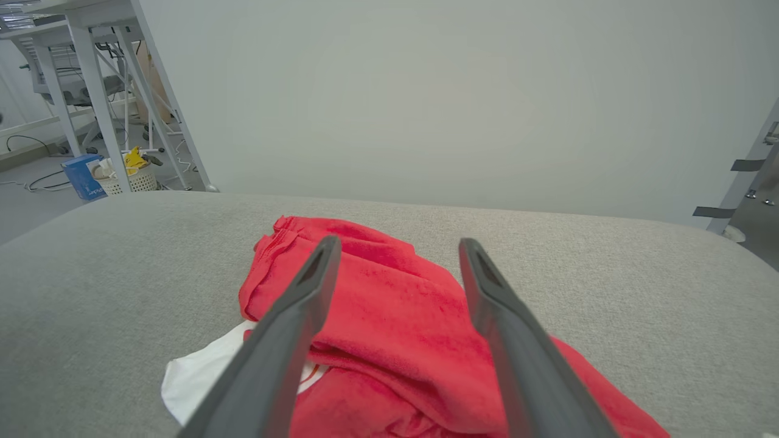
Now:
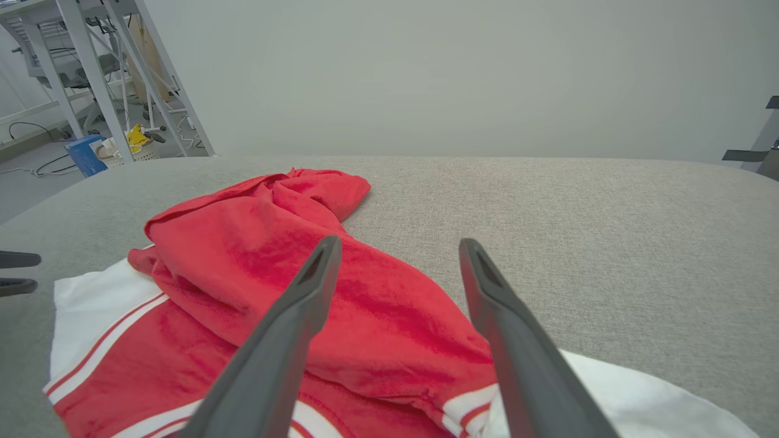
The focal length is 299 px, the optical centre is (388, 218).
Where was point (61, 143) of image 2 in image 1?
[58, 159]
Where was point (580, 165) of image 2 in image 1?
[553, 223]
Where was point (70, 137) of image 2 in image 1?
[67, 153]
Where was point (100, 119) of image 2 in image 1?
[99, 137]
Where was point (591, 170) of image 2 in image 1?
[563, 229]
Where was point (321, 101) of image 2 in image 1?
[316, 142]
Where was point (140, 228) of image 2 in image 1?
[130, 268]
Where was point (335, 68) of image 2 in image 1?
[330, 113]
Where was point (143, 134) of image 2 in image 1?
[141, 156]
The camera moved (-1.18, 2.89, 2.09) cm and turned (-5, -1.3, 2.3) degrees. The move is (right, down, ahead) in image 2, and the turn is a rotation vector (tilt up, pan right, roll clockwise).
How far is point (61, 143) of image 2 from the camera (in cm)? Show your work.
In image 1: (58, 159)
Lens distortion: too large to triangulate
Depth: about 217.3 cm
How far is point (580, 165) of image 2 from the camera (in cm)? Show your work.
In image 1: (553, 223)
Lens distortion: small
Corrected for the turn = (553, 223) rotated by (5, 1.3, -2.3) degrees = (562, 190)
Parallax in y = 190 - 165 = 25 px
Pixels from centre = 190 - 218 = -28 px
Depth = (focal length * move down - pixels from centre * move ahead) / parallax = (299 * 2.89 - (-28) * 2.09) / 25 = (864.11 - (-58.52)) / 25 = 922.63 / 25 = 36.9 cm
